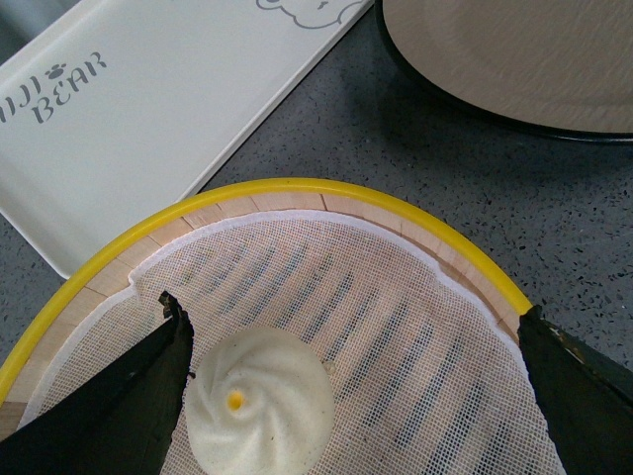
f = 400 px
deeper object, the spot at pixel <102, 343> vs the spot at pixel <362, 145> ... spot at pixel <362, 145>
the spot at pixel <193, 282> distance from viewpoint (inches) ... 7.5
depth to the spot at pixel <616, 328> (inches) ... 6.8
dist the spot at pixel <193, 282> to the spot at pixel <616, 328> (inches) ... 7.6
